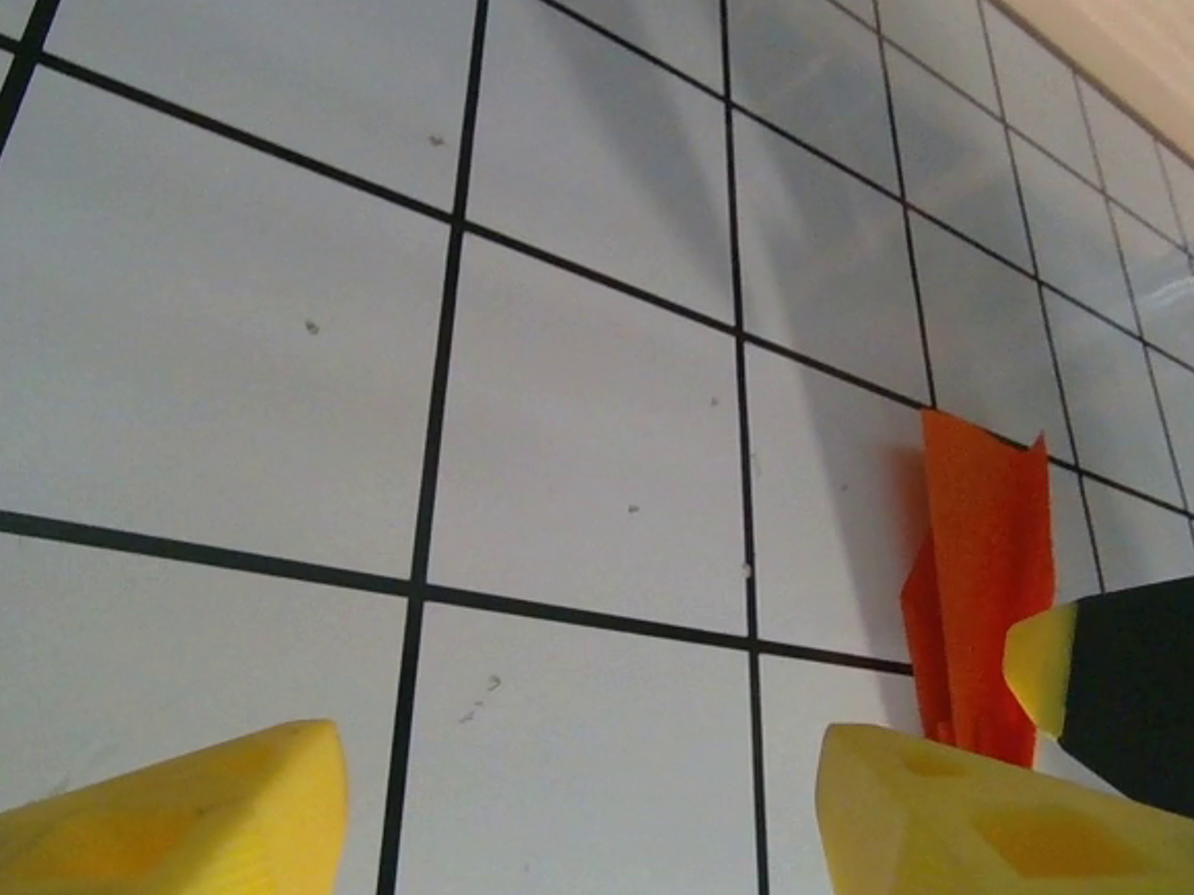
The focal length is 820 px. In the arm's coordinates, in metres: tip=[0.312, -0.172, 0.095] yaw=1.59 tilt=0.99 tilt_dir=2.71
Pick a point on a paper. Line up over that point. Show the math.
Paper: pixel (984, 566)
Spot straight below the gripper: (338, 781)
Offset right in the image ≈ 0.214 m
Offset up in the image ≈ 0.072 m
Image right, in the arm's axes = (cos(yaw), sin(yaw)) = (cos(1.59), sin(1.59)) = (-0.019, 1.000)
Image up, in the arm's axes = (-sin(yaw), cos(yaw)) = (-1.000, -0.019)
Move = offset right × image right + offset up × image up = 0.214 × (-0.019, 1.000) + 0.072 × (-1.000, -0.019) = (-0.076, 0.213) m
New position = tip + move = (0.312, -0.172) + (-0.076, 0.213) = (0.236, 0.041) m
Length of the move = √((-0.076)² + 0.213²) = 0.226 m
Lined up before moving (within 0.02 m)? 0.226 ≥ 0.02, so no
